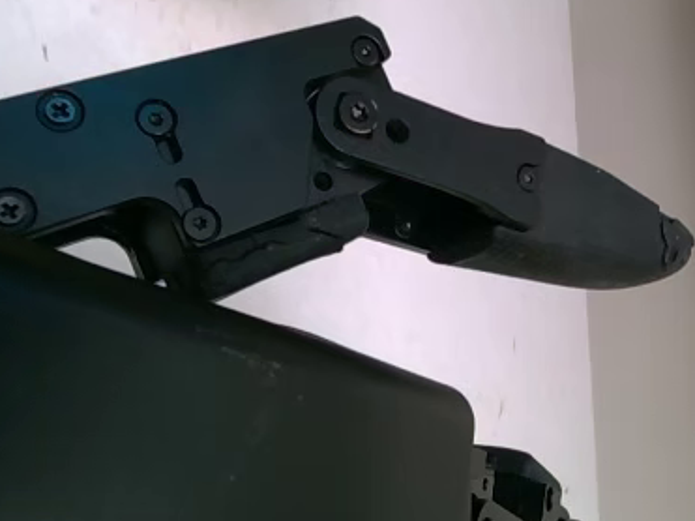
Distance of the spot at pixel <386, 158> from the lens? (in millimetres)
90 millimetres
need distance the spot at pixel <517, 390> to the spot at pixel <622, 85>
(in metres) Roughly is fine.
0.60 metres
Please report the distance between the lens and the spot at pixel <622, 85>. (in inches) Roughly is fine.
37 inches
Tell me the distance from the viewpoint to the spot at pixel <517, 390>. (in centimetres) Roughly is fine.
48 centimetres
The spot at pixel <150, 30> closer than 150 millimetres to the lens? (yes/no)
no
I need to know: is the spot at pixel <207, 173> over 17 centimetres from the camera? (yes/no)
no
